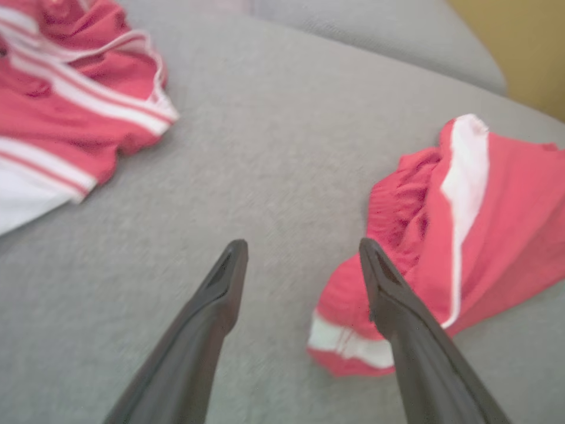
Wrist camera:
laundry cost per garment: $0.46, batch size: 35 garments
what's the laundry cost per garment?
$0.46 per garment

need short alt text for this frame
Two dark gripper fingers point toward red and white clothing on a grey cushioned surface.

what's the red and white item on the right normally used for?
It looks like a piece of clothing, so it's for wearing.

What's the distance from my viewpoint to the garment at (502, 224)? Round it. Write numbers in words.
Nineteen centimetres.

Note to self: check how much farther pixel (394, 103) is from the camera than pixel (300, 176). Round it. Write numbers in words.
Ten centimetres.

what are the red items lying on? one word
Sofa

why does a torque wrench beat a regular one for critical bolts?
It lets you tighten to a set torque, so bolts don't end up too loose or overtightened.

